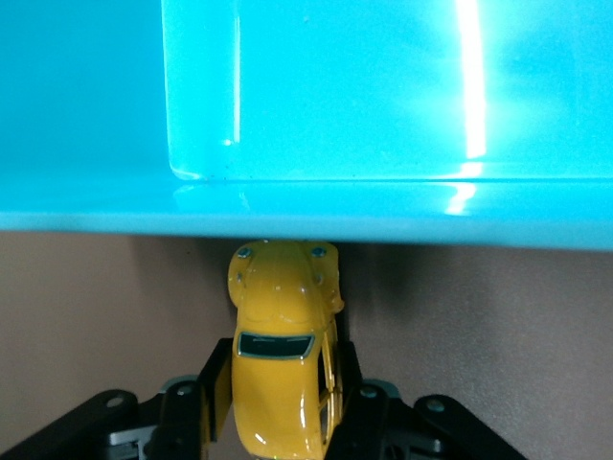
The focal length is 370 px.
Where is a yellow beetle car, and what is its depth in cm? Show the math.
Position in the image: (284, 368)
Opposite edges: (232, 350), (337, 350)
Apparent size = 337 - 232 = 105 px
Actual size ≈ 4.1 cm
Depth = focal length × actual size / apparent size = 370 × 4.1 / 105 = 14.4 cm
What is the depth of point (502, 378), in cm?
15.2
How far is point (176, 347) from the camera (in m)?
0.19
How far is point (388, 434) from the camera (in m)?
0.10
